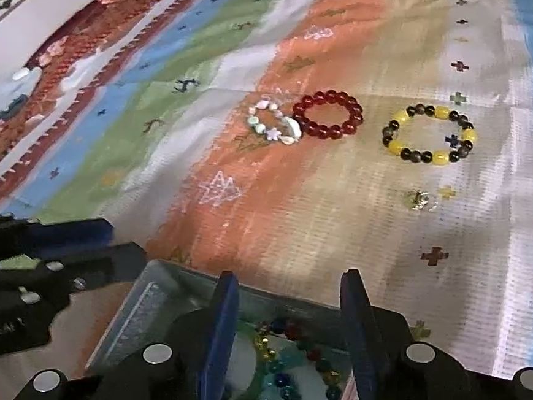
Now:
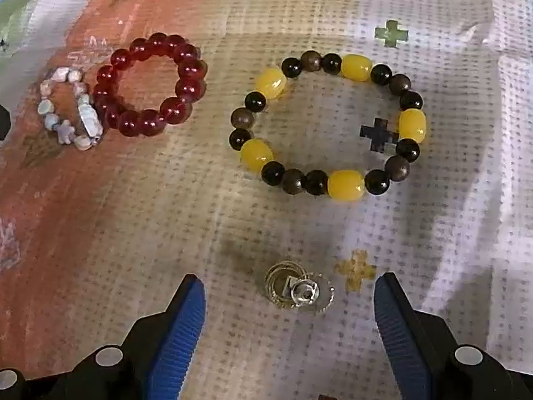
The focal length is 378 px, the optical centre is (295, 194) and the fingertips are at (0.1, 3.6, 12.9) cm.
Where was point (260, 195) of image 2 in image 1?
[399, 164]
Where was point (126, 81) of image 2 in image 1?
[313, 112]
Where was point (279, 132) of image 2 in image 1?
[406, 138]
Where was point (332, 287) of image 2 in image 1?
[436, 199]
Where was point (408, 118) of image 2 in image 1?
[467, 133]
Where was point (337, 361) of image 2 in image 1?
[440, 231]
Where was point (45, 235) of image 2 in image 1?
[263, 182]
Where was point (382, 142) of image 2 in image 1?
[455, 144]
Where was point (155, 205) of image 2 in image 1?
[342, 168]
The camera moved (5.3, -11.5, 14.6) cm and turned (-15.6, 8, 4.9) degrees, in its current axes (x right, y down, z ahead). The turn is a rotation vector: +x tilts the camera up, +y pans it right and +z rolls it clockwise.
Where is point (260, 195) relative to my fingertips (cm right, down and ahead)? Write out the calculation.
Same point in image 1: (399, 164)
Lens distortion: small
Without the rotation = (399, 164) rotated by (15.6, -8, -4.9) degrees = (341, 51)
Parallax in y = 51 − 195 = -144 px
Pixels from centre = 51 − 194 = -143 px
Depth = (focal length × move down − pixels from centre × move ahead) ÷ parallax = (378 × (-11.5) − (-143) × 14.6) ÷ (-144) = (-4347 − (-2087.8)) ÷ (-144) = -2259.2 ÷ (-144) = 15.7 cm
Right of the camera = (x − centre x) × depth ÷ focal length = (260 − 295) × 15.7 ÷ 378 = -1.5 cm
Down from the camera = (y − centre y) × depth ÷ focal length = (195 − 194) × 15.7 ÷ 378 = 0.0 cm
Offset = (right, down, depth) − fingertips = (-1.5, 0.0, 15.7) − (0.1, 3.6, 12.9) = (-1.6, -3.6, 2.8) cm
Between the fingers? no
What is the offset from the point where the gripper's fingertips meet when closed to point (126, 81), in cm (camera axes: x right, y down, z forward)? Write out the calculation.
Same point in image 1: (313, 112)
Lens distortion: too large to triangulate
Estimated depth ≈ 19.5 cm
Right of the camera ≈ -9.7 cm
Down from the camera ≈ -6.5 cm
Offset = (right, down, depth) − fingertips = (-9.7, -6.5, 19.5) − (0.1, 3.6, 12.9) = (-9.8, -10.1, 6.6) cm
Between the fingers? no
